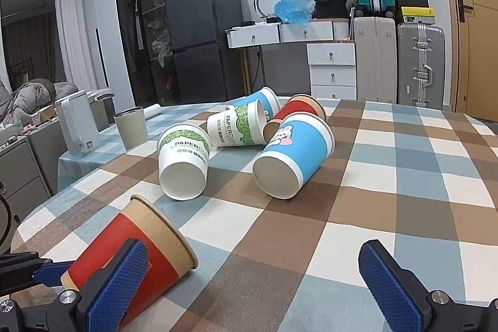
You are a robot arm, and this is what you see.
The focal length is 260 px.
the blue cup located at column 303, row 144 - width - 6.0 cm
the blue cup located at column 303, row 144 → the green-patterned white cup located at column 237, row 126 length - 15.6 cm
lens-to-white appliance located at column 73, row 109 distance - 78.1 cm
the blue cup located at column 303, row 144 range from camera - 27.2 cm
